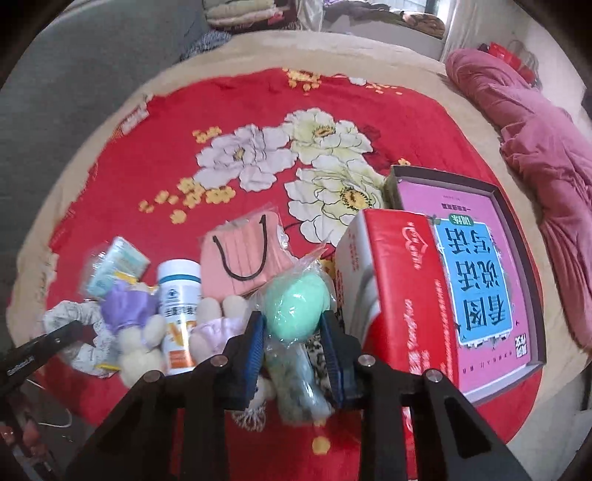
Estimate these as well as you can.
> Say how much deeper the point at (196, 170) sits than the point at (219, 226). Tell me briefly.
Around 0.054 meters, I think.
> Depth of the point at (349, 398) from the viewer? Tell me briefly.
0.062 meters or so.
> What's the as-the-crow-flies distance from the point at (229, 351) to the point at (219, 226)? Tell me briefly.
That's roughly 0.193 meters.
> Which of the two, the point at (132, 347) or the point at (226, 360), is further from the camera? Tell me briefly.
The point at (132, 347) is the farther one.
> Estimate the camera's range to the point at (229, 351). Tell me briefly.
0.085 meters.
